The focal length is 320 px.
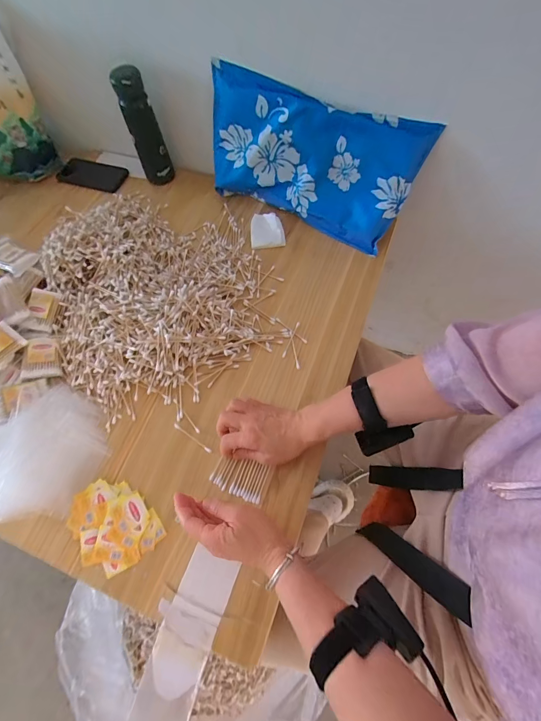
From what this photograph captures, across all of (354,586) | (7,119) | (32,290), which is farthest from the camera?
(7,119)

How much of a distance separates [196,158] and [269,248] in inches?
10.70

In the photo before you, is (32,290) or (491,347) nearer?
(491,347)

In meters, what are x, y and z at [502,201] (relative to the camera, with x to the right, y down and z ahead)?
(0.400, -0.273, 0.567)

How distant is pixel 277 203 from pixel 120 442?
0.518 meters

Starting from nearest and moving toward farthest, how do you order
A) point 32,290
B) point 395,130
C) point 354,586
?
point 354,586 < point 395,130 < point 32,290

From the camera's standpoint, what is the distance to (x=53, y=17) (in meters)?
0.573

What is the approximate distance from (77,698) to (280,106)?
42.15 inches

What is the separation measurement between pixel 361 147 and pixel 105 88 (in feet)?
1.699

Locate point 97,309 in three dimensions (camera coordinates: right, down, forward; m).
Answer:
(-0.288, -0.083, 0.529)

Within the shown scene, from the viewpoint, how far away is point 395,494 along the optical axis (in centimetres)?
48.9

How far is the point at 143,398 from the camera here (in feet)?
1.620

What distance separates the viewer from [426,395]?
13.53 inches

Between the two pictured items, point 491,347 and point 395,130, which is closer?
point 491,347

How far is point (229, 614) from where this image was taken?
373mm

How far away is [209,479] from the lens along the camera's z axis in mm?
439

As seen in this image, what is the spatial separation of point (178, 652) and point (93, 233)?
2.143 ft

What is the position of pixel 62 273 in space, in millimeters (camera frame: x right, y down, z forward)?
(-361, -149, 554)

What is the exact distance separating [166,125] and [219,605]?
809 millimetres

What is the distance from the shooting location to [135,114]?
592 mm

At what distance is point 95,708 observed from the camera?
55.6cm

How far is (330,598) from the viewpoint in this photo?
30.9 cm
